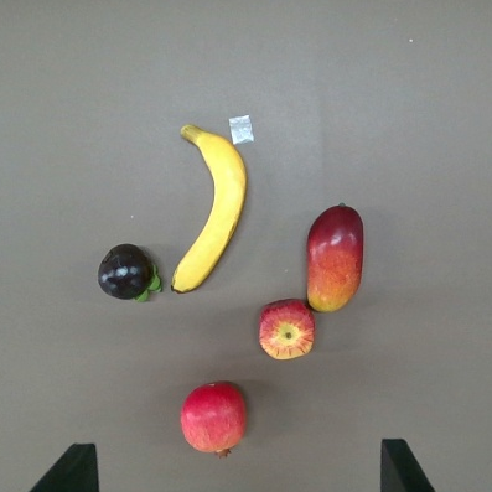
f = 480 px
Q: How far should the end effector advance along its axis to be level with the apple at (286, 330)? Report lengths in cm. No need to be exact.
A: roughly 36 cm
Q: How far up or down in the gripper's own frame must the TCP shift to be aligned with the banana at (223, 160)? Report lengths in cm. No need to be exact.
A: 15 cm up
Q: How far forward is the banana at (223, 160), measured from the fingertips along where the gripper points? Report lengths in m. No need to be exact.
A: roughly 0.38 m
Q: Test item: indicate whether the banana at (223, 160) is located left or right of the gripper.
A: left
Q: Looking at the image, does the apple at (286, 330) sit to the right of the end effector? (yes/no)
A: yes
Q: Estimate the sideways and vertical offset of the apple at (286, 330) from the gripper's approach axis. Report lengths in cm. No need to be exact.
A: 3 cm right / 4 cm down
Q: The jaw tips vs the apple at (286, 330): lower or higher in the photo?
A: lower
